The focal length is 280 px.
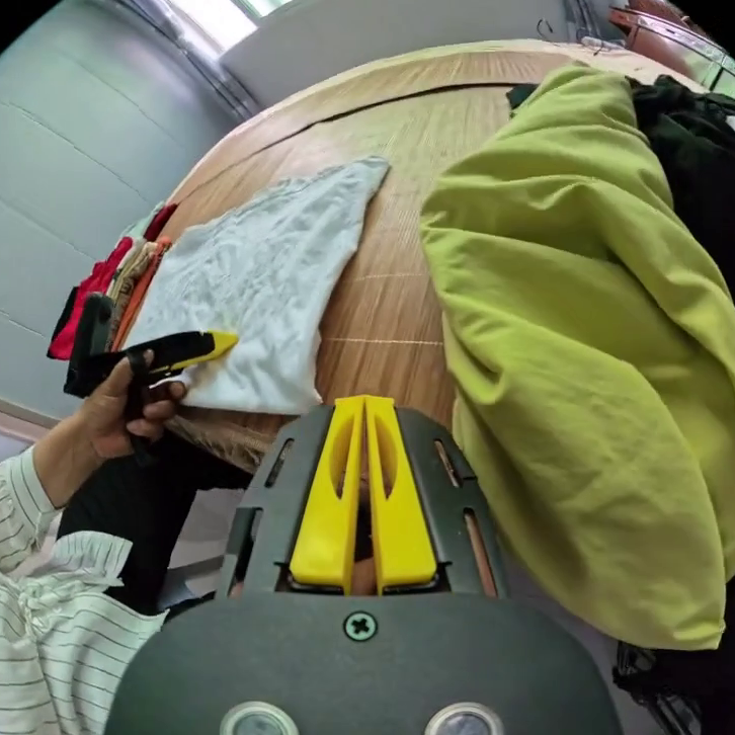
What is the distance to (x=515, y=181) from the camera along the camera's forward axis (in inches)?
5.67

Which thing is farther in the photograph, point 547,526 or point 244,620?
point 547,526

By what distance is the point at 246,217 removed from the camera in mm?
444

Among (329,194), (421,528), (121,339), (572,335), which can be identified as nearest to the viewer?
(421,528)

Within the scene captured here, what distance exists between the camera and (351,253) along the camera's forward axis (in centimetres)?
28.3

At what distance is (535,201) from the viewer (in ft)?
0.453

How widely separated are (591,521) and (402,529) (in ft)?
0.313

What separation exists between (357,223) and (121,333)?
682mm

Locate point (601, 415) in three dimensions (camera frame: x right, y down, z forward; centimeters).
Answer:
(9.9, 1.6, 9.4)

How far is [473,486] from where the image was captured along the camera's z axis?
0.242ft

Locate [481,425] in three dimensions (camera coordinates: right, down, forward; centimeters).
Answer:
(5.9, 2.9, 13.6)

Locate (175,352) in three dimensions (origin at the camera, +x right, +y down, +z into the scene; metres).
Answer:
(-0.210, -0.023, 0.272)

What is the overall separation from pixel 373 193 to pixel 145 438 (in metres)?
0.400

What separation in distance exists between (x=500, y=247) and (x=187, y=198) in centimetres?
121.4

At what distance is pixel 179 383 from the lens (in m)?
0.298

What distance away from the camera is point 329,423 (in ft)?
0.330

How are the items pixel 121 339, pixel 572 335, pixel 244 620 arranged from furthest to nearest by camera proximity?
pixel 121 339 → pixel 572 335 → pixel 244 620

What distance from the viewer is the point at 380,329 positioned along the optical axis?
0.236 metres

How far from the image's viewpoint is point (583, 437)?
0.093 meters

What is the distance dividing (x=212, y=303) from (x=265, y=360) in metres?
0.182

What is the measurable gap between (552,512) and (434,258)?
0.158m

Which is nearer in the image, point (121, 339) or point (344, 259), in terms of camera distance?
point (344, 259)

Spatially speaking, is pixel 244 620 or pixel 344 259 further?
pixel 344 259
